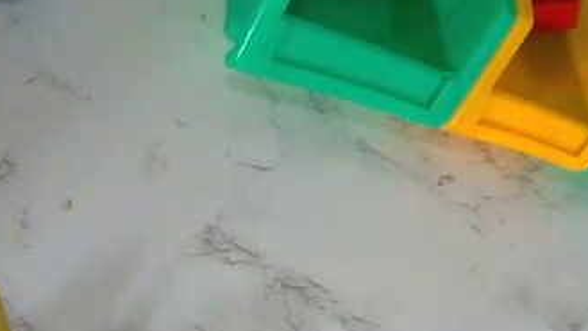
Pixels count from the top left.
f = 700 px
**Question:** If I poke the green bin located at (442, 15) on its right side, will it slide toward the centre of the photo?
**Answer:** Yes

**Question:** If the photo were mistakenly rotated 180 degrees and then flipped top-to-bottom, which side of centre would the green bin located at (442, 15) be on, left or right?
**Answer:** Left

